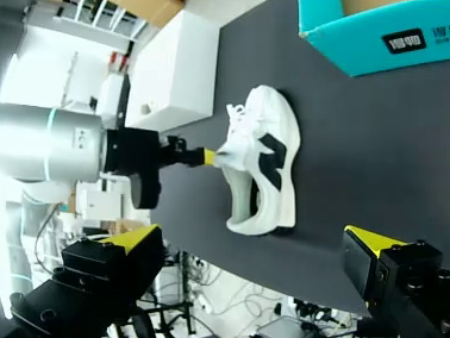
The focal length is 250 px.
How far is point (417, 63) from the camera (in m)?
0.323
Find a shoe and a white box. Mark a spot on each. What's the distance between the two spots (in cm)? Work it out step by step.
Shoe: pixel (256, 155), depth ≈ 43.2 cm
White box: pixel (172, 95), depth ≈ 60.3 cm
Offset in the image plane ≈ 25.0 cm
Depth offset = 60.3 - 43.2 = 17.1 cm
Total distance = √(offset in the image plane² + depth offset²) = √(25.0² + 17.1²) = 30.3 cm
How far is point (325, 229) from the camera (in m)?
0.405
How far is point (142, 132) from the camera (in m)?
0.333
